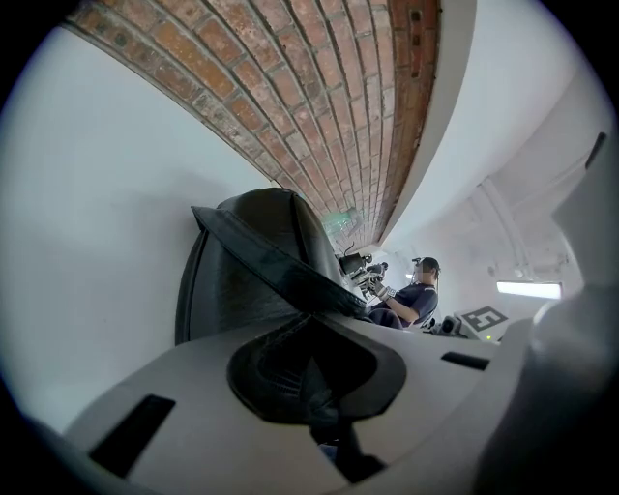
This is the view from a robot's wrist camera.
the surface at column 434, row 185 z-depth	75.8 cm.
the surface at column 333, row 204 ↔ the surface at column 265, row 163 distance	53.3 cm.
depth at the surface at column 417, row 207	106.2 cm.
distance camera to the surface at column 265, row 163	46.0 cm.
estimated depth of the surface at column 333, row 204	89.6 cm.
